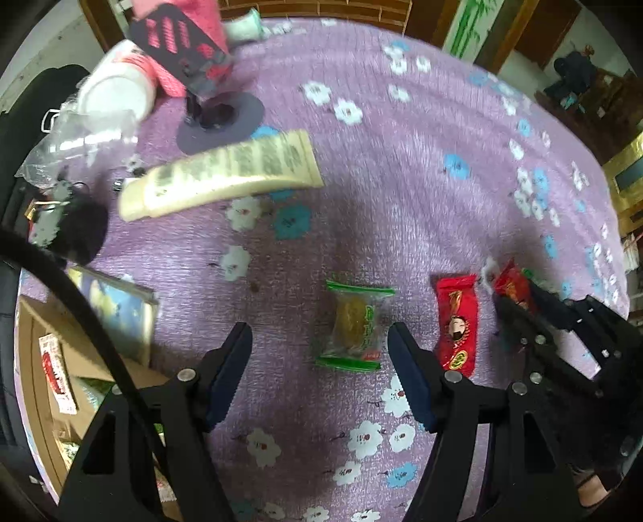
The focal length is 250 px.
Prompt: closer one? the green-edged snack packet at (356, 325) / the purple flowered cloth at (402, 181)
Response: That would be the green-edged snack packet.

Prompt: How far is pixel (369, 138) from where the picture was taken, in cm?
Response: I'd estimate 16.7 centimeters.

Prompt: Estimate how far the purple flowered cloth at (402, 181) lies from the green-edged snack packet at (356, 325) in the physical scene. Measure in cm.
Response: Close to 10.4 centimeters.

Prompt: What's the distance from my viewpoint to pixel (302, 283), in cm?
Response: Somewhere near 14.2 centimeters.

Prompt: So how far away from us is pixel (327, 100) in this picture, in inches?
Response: Its depth is about 6.9 inches.

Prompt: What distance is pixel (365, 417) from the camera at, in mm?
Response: 125 millimeters or so.

